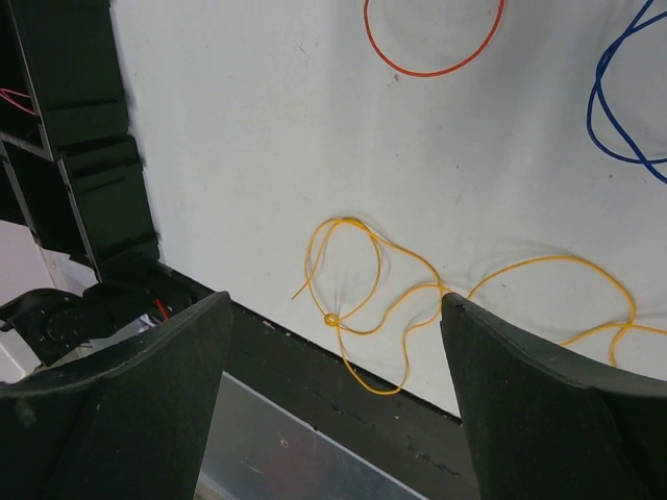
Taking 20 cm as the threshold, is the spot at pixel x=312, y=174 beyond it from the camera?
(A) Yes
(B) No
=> (A)
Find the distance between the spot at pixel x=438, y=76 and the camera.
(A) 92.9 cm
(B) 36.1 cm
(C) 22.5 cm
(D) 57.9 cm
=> (C)
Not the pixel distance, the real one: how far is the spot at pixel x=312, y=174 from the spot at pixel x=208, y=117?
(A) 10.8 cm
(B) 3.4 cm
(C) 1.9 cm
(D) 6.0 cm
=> (A)
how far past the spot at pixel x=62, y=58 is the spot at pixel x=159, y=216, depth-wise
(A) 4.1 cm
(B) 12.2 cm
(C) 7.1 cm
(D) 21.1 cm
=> (B)
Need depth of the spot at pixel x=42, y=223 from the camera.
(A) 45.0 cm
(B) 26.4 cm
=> (A)
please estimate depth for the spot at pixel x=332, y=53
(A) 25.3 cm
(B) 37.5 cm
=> (A)
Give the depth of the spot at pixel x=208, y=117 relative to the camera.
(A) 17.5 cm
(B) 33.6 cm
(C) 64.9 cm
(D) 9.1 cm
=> (B)
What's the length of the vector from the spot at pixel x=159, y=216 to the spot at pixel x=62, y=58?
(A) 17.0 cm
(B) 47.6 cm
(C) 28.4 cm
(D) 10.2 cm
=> (A)
